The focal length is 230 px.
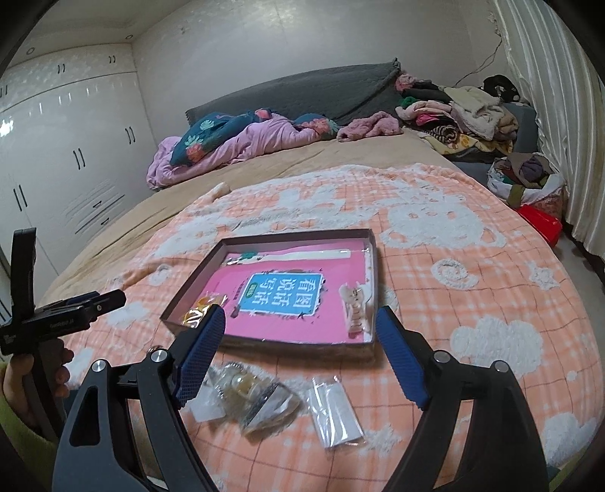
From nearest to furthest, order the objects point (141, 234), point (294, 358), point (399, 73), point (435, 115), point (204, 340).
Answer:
point (204, 340)
point (294, 358)
point (141, 234)
point (435, 115)
point (399, 73)

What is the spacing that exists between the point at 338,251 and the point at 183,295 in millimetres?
283

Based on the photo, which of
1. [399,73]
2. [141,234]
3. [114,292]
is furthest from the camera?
[399,73]

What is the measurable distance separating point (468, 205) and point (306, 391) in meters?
0.51

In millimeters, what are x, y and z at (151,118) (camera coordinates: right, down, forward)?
(-1943, -1698, 2201)

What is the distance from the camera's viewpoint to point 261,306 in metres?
0.33

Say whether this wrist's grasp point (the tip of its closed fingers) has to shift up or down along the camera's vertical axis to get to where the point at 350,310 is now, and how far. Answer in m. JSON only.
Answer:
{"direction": "down", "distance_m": 0.036}

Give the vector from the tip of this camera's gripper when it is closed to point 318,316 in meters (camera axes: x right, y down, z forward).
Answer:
(0.023, 0.053, 0.171)

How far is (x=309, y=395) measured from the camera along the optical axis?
0.22 metres

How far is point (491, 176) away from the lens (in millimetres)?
1057

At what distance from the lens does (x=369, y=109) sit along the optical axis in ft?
5.52

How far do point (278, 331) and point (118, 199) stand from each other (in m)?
2.64

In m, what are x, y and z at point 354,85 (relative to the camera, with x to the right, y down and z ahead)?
(0.468, -1.424, 1.619)

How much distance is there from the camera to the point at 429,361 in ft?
0.23

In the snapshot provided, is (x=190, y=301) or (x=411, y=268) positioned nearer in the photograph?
(x=411, y=268)

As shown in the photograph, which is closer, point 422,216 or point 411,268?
point 411,268

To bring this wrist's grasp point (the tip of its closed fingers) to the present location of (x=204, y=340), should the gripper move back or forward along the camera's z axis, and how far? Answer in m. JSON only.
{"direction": "back", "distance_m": 0.040}

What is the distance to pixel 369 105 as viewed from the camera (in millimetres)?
1669

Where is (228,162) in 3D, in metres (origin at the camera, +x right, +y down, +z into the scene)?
(-0.511, -0.611, 1.520)

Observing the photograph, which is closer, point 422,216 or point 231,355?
point 231,355

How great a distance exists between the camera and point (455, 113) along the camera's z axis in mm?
1141

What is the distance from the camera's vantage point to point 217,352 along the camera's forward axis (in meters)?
0.28

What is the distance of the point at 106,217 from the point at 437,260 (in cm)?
270.3

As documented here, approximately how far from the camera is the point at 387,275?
1.081 ft

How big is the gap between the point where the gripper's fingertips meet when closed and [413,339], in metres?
0.07

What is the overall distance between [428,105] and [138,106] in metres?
3.16

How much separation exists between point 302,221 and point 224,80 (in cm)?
233.7
